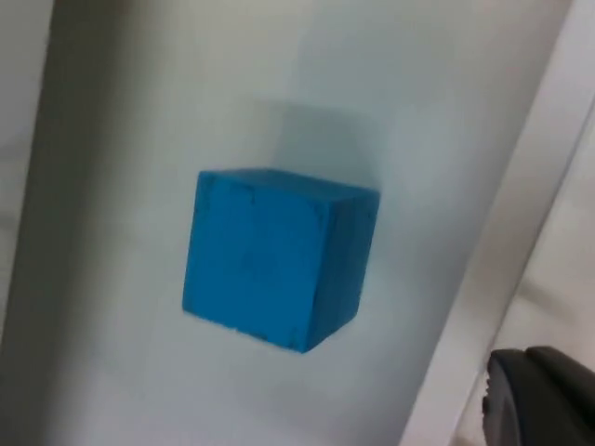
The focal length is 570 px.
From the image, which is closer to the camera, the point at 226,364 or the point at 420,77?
the point at 420,77

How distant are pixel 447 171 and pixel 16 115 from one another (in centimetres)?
14.8

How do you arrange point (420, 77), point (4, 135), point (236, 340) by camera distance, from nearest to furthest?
1. point (4, 135)
2. point (420, 77)
3. point (236, 340)

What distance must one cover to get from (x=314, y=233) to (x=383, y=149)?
6.9 cm

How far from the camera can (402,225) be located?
221mm

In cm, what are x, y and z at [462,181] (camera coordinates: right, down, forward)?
(5.8, -1.9, 20.6)

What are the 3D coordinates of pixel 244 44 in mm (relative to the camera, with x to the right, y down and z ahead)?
(-25, -82, 249)

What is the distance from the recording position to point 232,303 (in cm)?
18.5

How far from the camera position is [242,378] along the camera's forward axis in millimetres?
273

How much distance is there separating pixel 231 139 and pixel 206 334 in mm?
96

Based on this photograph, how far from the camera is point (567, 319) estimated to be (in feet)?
0.622

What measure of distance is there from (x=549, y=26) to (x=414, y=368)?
0.130 m

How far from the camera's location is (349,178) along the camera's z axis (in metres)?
0.233

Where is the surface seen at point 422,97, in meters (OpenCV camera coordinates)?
(0.045, -0.051, 0.213)

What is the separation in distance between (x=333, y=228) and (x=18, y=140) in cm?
10.8

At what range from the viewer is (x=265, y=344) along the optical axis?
26.3 cm

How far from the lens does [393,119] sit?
220 millimetres

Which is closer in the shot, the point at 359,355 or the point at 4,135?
the point at 4,135

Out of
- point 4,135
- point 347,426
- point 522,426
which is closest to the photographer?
point 522,426

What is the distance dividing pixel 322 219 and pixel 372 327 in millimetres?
79

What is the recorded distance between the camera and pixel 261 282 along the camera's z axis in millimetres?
180

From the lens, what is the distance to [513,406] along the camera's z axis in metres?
0.096

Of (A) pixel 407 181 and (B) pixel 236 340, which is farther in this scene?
(B) pixel 236 340
